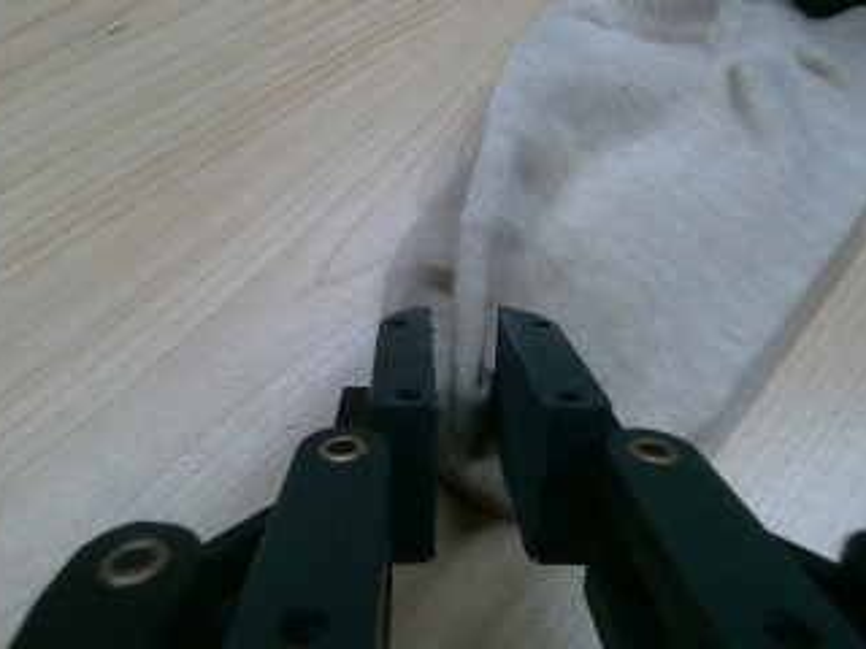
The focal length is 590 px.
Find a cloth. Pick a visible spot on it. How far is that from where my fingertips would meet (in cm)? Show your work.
Where the fingertips would meet: pixel (456, 363), depth ≈ 11.4 cm
Cloth: pixel (650, 209), depth ≈ 12.6 cm
Ahead = object depth - fingertip depth = 12.6 - 11.4 = 1.2 cm
Right of the fingertips ≈ 4.3 cm
Down from the fingertips ≈ -3.2 cm
Total distance = √(ahead² + right² + down²) = √(1.2² + 4.3² + (-3.2)²) = 5.5 cm
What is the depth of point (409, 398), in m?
0.077
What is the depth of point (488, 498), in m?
0.093
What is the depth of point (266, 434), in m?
0.116
